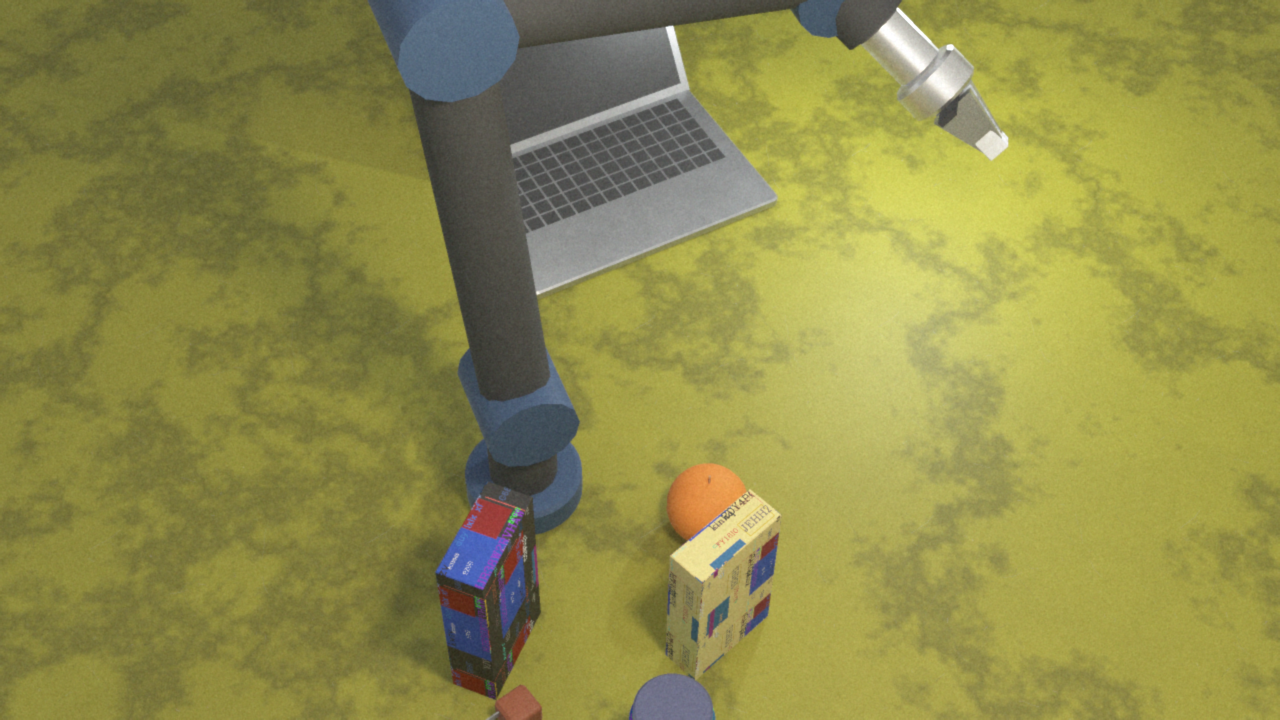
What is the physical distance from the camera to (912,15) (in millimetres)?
2050

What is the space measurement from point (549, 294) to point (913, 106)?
47.5cm

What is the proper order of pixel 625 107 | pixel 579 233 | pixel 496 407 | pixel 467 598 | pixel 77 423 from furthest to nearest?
pixel 625 107 > pixel 579 233 > pixel 77 423 > pixel 496 407 > pixel 467 598

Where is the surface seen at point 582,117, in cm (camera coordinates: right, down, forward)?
(-6.6, -27.8, 189.5)

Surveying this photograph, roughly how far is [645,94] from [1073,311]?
54.9 cm

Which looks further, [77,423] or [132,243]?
[132,243]

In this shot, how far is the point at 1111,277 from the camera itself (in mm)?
1776

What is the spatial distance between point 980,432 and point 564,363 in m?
0.424

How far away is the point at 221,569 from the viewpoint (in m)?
1.533

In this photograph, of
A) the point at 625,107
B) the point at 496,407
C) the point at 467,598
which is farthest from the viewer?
the point at 625,107

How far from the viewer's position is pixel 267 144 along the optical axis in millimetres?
1893

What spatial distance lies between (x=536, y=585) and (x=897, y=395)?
44.1cm

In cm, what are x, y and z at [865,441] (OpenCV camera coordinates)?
(22.3, 8.1, 163.4)

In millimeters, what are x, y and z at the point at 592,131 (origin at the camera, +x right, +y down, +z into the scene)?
(-54, -262, 1894)

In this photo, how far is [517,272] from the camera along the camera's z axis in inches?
51.69

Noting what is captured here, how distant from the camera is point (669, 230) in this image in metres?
1.796

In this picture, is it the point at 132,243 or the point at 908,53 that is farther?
the point at 132,243

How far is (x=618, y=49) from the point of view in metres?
1.895

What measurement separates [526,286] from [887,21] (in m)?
0.396

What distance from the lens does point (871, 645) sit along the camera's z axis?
1489 mm

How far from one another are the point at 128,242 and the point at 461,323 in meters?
0.386

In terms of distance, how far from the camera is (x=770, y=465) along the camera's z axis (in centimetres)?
161.4

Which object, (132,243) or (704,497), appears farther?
(132,243)
